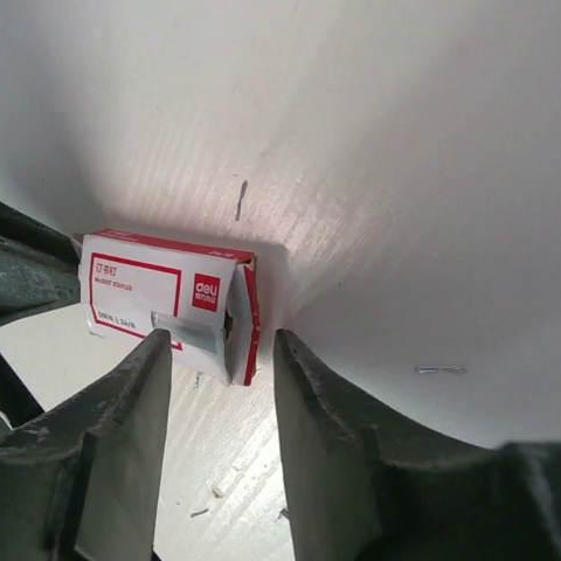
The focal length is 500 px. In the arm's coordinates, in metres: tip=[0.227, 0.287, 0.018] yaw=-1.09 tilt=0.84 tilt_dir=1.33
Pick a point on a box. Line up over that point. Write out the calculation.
Box: pixel (170, 285)
Where the gripper would land: (221, 338)
Gap right in the image ~ -0.019 m
Gap up in the image ~ 0.012 m
Image right, in the arm's axes = (cos(yaw), sin(yaw)) = (cos(-1.09), sin(-1.09)) = (0.462, -0.887)
Image up, in the arm's axes = (-sin(yaw), cos(yaw)) = (0.887, 0.462)
Move = gap right * image right + gap up * image up = -0.019 * (0.462, -0.887) + 0.012 * (0.887, 0.462) = (0.002, 0.022) m
Goal = tip + move = (0.227, 0.287) + (0.002, 0.022) = (0.229, 0.309) m
Length of the move = sqrt(0.002**2 + 0.022**2) = 0.022 m
Lined up before the move (within 0.02 m)? 0.022 >= 0.02, so no
